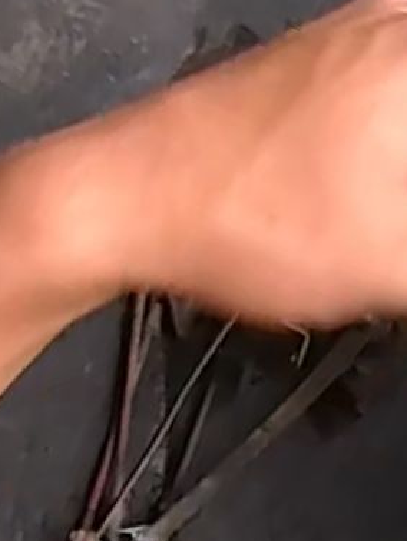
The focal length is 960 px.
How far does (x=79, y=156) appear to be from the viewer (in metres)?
0.21

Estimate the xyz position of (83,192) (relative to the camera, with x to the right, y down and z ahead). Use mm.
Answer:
(-25, -16, 208)

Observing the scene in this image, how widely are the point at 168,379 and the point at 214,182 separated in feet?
1.82

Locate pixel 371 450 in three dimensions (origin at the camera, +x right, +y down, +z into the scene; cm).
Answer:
(12.3, 13.1, 68.6)

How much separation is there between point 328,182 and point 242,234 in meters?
0.02

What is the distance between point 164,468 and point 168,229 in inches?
20.97

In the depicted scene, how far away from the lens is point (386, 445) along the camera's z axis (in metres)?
0.69

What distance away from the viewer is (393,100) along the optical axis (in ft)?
0.68

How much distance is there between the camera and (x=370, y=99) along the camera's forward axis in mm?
206

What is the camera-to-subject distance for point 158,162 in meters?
0.21

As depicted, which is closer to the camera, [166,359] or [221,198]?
[221,198]

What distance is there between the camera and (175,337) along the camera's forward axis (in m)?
0.77

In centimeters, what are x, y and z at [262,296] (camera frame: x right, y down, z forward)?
(1.3, 0.6, 20.8)

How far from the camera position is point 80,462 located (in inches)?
28.01

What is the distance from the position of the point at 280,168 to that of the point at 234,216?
0.01 metres

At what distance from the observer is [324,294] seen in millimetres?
208

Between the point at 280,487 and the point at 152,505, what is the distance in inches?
3.82

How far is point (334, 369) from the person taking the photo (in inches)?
27.25
